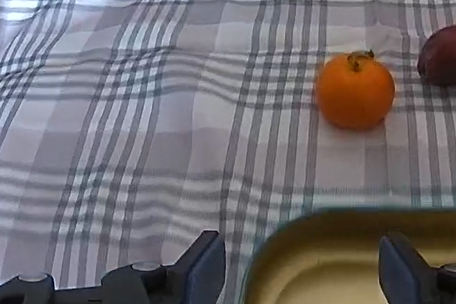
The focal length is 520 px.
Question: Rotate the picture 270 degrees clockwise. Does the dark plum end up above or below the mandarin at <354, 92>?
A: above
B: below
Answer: A

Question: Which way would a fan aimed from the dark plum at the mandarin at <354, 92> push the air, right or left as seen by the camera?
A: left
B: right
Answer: A

